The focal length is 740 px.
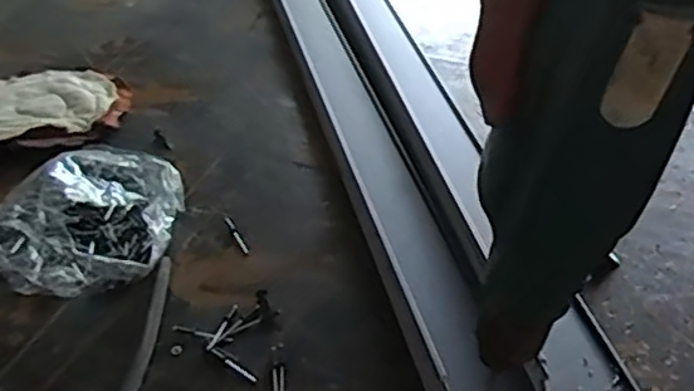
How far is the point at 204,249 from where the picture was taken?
0.50 meters

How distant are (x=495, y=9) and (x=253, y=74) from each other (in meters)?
0.49

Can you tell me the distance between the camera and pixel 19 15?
842mm

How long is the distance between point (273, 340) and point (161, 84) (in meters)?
0.35

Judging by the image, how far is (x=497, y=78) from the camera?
238 mm

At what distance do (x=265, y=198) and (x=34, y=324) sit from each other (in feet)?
0.59

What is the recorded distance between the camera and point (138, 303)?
1.527ft

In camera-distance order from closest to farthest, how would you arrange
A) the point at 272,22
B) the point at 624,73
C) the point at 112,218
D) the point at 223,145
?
the point at 624,73 < the point at 112,218 < the point at 223,145 < the point at 272,22

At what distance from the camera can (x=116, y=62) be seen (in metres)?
0.74

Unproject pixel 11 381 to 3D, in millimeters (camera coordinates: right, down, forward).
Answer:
(-191, 106, 417)

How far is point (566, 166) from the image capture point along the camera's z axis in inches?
8.99

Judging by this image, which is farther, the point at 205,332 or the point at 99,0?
the point at 99,0

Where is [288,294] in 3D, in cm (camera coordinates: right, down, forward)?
(-3.7, 6.2, 45.9)

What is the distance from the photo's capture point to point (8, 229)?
0.50 m

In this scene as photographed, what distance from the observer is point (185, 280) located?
477mm

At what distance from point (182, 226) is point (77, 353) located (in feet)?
0.39

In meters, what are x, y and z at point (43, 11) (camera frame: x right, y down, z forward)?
(-0.351, -0.212, 0.850)

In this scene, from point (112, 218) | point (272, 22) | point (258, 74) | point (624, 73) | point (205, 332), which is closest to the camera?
point (624, 73)

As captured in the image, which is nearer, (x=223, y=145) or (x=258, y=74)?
(x=223, y=145)

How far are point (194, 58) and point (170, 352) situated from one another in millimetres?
391

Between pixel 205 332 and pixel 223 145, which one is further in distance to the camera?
pixel 223 145

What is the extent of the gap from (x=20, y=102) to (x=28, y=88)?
0.03 metres

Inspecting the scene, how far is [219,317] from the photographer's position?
17.66 inches
